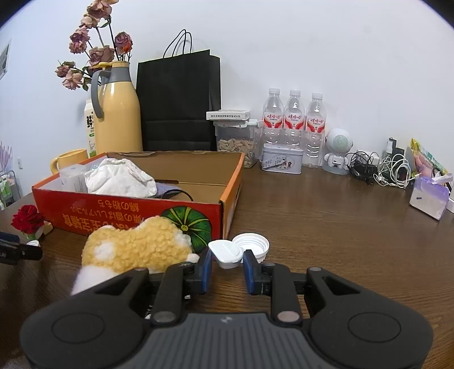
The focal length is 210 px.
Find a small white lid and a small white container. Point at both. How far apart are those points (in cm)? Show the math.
Small white lid: at (227, 253), depth ~ 14.2 cm
Small white container: at (279, 158), depth ~ 51.2 cm
Gap in the image plane ~ 19.9 cm
Depth gap = 51.2 - 14.2 = 37.0 cm
Straight-line distance = sqrt(gap in the image plane**2 + depth gap**2) = sqrt(19.9**2 + 37.0**2) = 42.0 cm
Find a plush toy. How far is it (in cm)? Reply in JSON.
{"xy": [155, 245], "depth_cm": 15.6}
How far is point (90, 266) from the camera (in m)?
0.136
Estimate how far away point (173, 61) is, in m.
0.487
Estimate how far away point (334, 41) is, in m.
0.437
